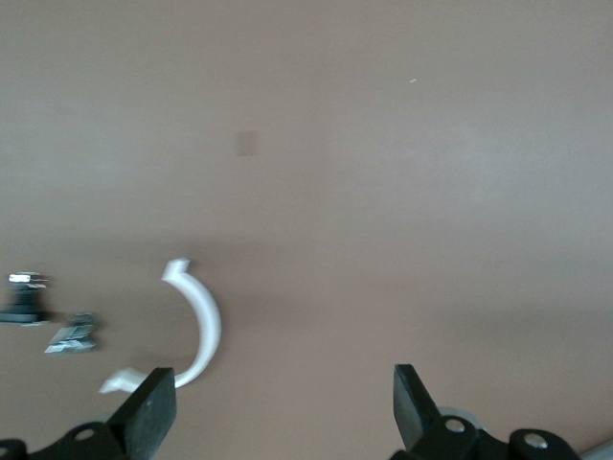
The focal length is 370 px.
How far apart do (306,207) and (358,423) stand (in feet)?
0.960

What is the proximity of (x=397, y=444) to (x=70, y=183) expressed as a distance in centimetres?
54.0

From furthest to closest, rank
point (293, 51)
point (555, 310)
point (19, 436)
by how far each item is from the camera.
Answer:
point (19, 436) → point (555, 310) → point (293, 51)

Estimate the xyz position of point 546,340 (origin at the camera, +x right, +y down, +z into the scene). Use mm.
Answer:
(303, 136, 471)

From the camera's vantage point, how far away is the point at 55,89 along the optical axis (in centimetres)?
44.7

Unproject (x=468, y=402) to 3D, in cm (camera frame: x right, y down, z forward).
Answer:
(20.9, 22.1, 48.2)

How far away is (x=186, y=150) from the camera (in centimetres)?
45.3

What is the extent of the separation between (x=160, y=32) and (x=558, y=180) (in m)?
0.512

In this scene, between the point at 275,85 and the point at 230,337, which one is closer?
the point at 275,85

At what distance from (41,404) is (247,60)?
523mm

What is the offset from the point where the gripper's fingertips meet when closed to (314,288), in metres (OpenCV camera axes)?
(0.017, 0.007, 0.305)

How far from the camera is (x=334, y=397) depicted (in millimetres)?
485

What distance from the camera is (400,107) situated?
442mm

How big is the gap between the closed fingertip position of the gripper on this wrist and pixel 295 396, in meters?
0.355

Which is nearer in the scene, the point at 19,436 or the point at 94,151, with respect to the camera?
the point at 94,151

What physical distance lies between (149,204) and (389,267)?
0.309 meters

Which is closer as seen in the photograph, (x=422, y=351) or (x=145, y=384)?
(x=145, y=384)

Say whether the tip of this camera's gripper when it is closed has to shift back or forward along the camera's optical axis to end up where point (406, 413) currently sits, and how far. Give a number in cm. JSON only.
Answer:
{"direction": "back", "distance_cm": 3.5}

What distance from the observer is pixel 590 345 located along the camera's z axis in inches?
18.50

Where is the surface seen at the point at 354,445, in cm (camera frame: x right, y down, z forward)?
(6.1, 28.2, 49.2)

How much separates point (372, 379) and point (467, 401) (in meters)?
0.129

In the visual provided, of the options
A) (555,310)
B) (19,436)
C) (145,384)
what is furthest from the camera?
(19,436)

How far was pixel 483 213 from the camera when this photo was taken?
1.491ft

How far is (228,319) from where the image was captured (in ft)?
1.561

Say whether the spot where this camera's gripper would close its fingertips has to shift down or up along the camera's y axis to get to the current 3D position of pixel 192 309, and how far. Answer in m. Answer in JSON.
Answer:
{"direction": "down", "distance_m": 0.034}

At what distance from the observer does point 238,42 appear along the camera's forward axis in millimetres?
437

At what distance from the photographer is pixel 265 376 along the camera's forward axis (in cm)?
48.3
